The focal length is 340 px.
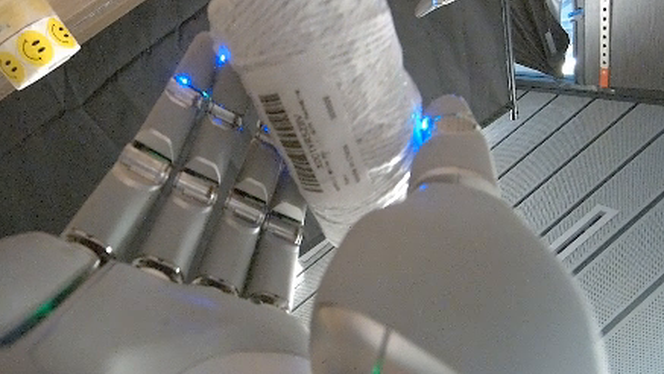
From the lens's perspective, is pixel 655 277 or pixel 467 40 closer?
pixel 467 40

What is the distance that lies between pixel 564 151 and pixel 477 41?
1.25 metres

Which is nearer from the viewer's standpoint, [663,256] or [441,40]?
[441,40]

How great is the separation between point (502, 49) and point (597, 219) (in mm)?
974

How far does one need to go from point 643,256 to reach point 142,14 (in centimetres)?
192.3

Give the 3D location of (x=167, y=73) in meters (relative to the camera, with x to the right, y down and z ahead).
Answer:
(-0.390, -0.249, 0.752)

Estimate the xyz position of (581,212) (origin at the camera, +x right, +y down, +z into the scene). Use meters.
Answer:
(1.129, 0.114, 1.796)

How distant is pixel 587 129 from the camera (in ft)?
7.06

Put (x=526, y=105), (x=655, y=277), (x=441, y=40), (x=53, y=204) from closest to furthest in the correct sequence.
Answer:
(x=53, y=204) → (x=441, y=40) → (x=655, y=277) → (x=526, y=105)

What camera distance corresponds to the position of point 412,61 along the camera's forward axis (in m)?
1.09

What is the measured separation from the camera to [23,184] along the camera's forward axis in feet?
2.19

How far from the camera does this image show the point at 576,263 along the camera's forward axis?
1625 millimetres

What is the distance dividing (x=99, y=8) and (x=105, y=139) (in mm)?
456

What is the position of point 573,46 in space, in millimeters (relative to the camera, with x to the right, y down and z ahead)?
(1384, -757, 2308)

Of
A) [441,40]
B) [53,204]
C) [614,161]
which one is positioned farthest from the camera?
[614,161]

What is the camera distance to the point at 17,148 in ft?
2.08

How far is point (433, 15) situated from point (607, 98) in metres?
1.76

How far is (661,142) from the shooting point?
1.92 meters

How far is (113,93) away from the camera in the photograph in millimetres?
702

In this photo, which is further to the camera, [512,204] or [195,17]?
[512,204]

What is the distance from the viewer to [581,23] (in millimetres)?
2199

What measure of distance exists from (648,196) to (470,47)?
3.826 ft

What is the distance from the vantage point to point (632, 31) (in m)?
2.03
